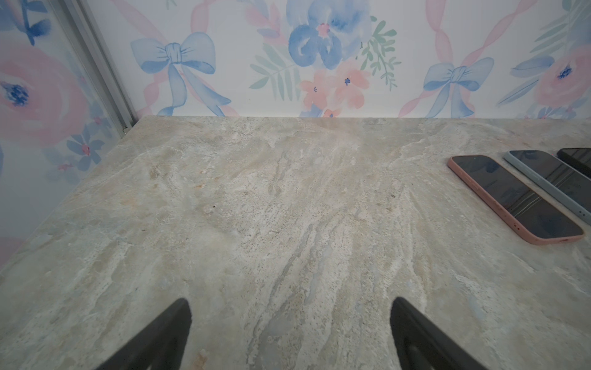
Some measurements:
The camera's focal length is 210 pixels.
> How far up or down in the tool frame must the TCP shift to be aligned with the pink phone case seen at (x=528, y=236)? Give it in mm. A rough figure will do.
down: 62 mm
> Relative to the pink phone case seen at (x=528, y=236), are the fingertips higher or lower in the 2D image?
lower
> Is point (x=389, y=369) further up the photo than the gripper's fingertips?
no
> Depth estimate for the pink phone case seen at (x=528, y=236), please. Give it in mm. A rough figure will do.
235 mm
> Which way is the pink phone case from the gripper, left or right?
right
